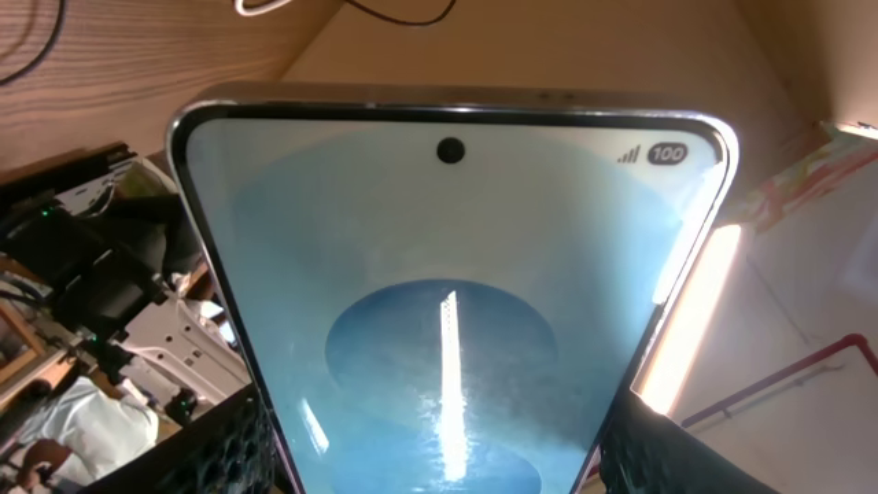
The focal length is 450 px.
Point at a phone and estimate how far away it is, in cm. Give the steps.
Location: (453, 242)
Opposite edges: (220, 289), (678, 289)
Size in the image = 678 - 220 = 458 px
Real size ≈ 7.2 cm
Distance = focal length × real size / size in the image = 450 × 7.2 / 458 = 7.1 cm
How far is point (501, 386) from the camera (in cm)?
8.3
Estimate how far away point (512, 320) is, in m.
0.074
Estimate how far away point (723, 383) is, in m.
2.044
